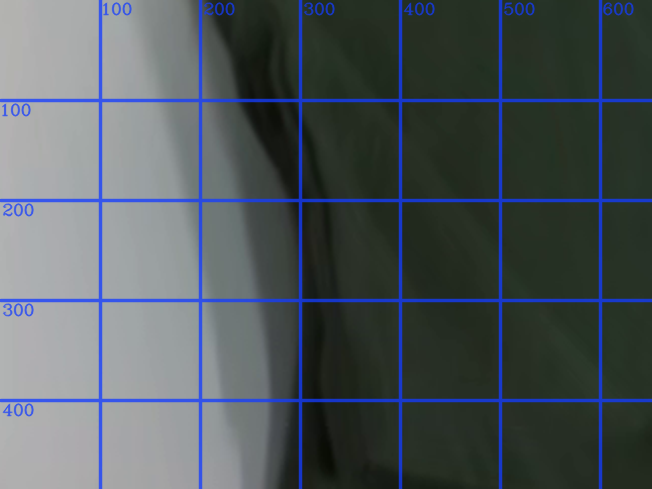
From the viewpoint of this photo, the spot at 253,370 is 23cm away.
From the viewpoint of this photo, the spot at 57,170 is 22cm away.
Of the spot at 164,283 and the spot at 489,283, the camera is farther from the spot at 489,283.
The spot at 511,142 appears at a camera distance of 30cm.
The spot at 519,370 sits 25cm from the camera.
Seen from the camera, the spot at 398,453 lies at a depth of 22cm.
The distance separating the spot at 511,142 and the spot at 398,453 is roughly 10cm.
